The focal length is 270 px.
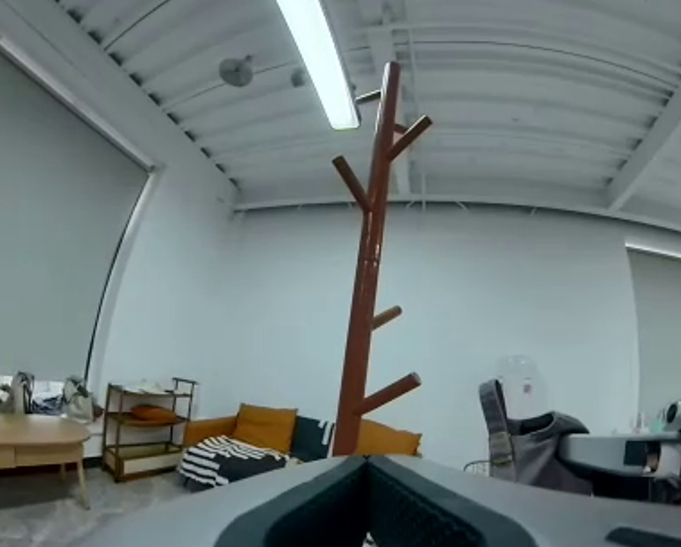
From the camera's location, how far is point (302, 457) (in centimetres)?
169.3

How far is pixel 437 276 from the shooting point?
2.16 meters

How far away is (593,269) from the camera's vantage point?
5.834 feet

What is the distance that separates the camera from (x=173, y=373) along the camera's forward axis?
7.132 ft

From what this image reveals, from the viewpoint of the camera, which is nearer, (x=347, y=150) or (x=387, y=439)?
(x=387, y=439)

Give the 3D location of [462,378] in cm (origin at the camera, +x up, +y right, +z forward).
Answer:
(-75.7, 90.0, 176.5)

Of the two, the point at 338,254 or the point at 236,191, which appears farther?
the point at 236,191

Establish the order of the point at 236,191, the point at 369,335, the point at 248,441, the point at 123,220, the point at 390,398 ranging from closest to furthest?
the point at 390,398 < the point at 369,335 < the point at 248,441 < the point at 123,220 < the point at 236,191

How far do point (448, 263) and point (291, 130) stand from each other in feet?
5.57

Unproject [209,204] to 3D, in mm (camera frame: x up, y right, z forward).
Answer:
(735, -1336, 2698)

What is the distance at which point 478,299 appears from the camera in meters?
1.98

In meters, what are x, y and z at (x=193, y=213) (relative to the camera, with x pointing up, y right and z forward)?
(0.612, -1.415, 2.513)

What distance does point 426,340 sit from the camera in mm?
1966

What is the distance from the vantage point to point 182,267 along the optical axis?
2.38m

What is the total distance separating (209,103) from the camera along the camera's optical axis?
1.98 m

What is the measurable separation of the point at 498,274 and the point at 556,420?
2146mm

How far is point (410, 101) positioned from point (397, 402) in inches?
85.19

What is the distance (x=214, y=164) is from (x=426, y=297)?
246.5 centimetres

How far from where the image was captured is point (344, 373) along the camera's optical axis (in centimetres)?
33.5

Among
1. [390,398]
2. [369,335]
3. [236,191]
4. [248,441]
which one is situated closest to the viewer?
[390,398]

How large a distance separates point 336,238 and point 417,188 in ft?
2.85

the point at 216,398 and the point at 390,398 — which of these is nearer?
the point at 390,398

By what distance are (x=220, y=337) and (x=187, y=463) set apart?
1.23 metres
